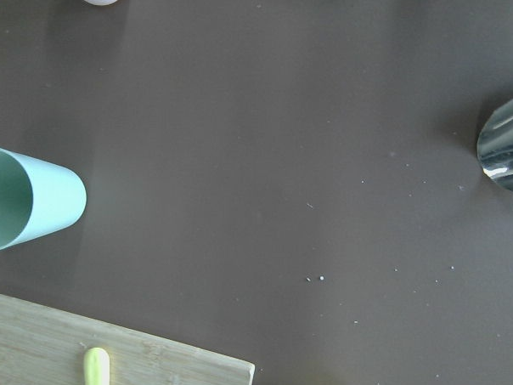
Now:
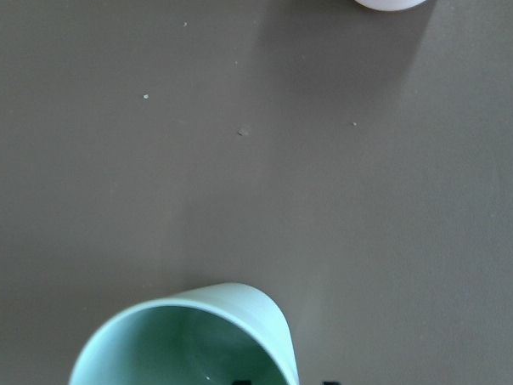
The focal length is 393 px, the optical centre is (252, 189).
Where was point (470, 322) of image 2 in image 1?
[172, 160]
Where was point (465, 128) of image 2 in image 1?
[155, 60]
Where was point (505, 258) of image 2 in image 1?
[183, 124]
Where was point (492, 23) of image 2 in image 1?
[159, 1]
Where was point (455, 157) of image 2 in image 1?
[152, 76]
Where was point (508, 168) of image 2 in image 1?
[178, 77]
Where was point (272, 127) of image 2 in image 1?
[60, 79]
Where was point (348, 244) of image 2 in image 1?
[108, 134]
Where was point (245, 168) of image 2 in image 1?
[50, 105]
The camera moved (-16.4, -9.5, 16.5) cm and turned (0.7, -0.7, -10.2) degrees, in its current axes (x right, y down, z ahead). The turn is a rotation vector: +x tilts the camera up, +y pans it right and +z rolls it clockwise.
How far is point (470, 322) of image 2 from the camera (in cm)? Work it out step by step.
In image 1: (172, 160)
Lens distortion: small
Corrected for the turn = (172, 160) rotated by (-0.7, 0.7, 10.2) degrees = (183, 152)
Parallax in x = 183 − 470 = -287 px
Pixels from centre = 183 − 252 = -69 px
Depth = (focal length × move right − pixels from centre × move ahead) ÷ parallax = (393 × (-16.4) − (-69) × 16.5) ÷ (-287) = (-6445.2 − (-1138.5)) ÷ (-287) = -5306.7 ÷ (-287) = 18.5 cm
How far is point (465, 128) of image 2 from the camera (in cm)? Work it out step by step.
In image 1: (155, 60)
Lens distortion: small
Corrected for the turn = (155, 60) rotated by (-0.7, 0.7, 10.2) degrees = (184, 51)
Parallax in x = 184 − 465 = -281 px
Pixels from centre = 184 − 252 = -68 px
Depth = (focal length × move right − pixels from centre × move ahead) ÷ parallax = (393 × (-16.4) − (-68) × 16.5) ÷ (-281) = (-6445.2 − (-1122)) ÷ (-281) = -5323.2 ÷ (-281) = 18.9 cm
